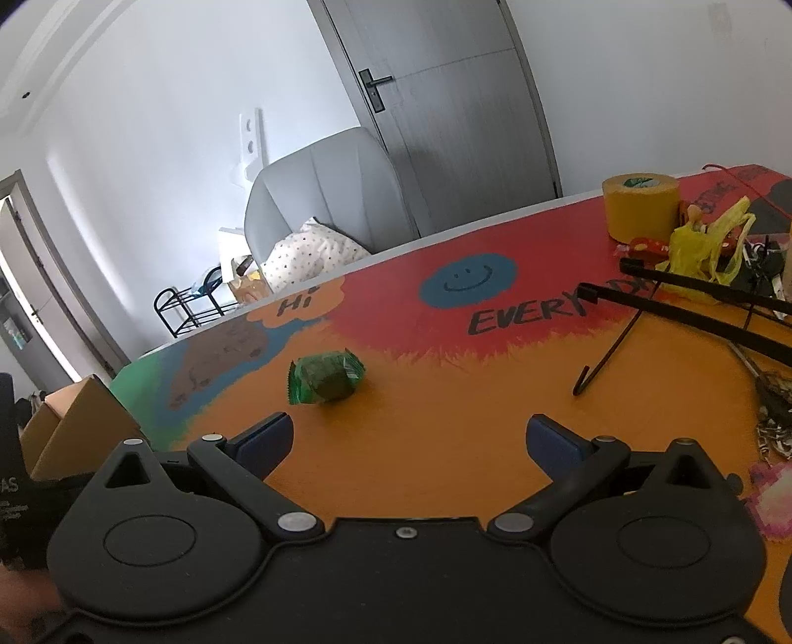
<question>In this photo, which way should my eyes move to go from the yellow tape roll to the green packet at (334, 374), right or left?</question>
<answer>Left.</answer>
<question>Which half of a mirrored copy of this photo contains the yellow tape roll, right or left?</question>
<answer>Left.</answer>
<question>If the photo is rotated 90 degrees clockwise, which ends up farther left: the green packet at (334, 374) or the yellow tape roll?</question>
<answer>The green packet.</answer>
